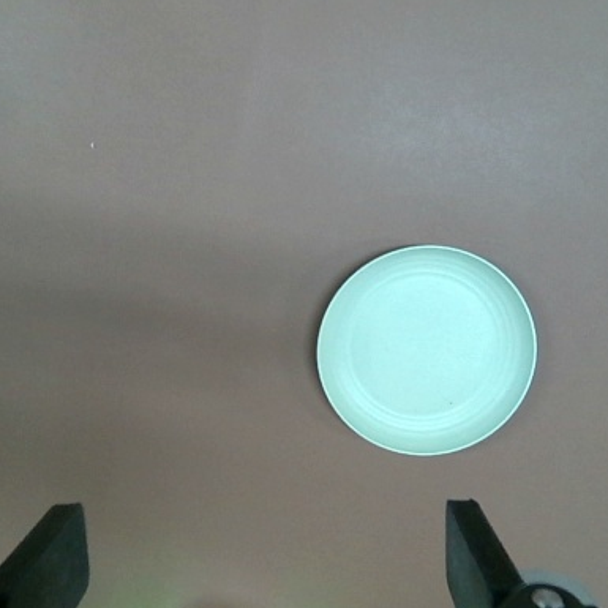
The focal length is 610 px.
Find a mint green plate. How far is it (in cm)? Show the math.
Pixel: (427, 345)
Opposite edges: (318, 349), (536, 349)
Size in pixels = 536 - 318 = 218 px
Physical size: about 22.1 cm
Depth = focal length * physical size / size in pixels = 610 * 22.1 / 218 = 61.8 cm
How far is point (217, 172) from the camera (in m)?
0.63
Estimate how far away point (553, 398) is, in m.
0.64
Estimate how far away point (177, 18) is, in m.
0.60
